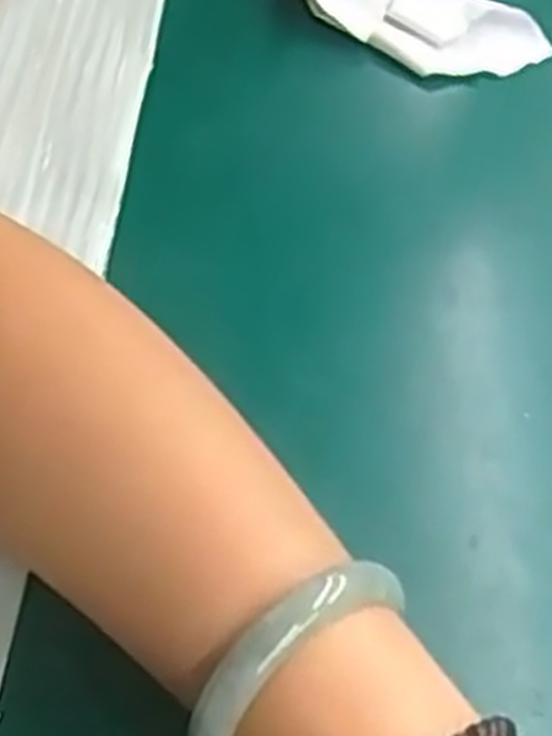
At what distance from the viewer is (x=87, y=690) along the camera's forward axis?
1.062 feet

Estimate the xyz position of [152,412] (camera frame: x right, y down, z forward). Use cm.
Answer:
(-3.2, 1.1, 30.1)

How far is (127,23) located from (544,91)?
0.604 ft

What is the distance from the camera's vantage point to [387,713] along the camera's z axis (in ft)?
0.87

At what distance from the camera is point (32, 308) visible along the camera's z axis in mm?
311

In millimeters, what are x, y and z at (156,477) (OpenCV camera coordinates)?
(-30, 27, 292)

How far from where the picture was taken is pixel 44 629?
0.33 meters

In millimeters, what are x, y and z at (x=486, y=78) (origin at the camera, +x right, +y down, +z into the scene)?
(92, -126, 494)

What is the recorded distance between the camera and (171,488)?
292 mm

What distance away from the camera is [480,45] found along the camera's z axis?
0.49m

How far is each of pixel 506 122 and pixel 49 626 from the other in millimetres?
292

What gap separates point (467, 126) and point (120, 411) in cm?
25.8

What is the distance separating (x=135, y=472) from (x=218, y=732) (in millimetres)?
63

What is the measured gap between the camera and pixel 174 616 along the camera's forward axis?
11.31 inches

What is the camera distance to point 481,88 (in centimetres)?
49.6

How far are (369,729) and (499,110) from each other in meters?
0.31

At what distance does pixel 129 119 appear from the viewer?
0.46m
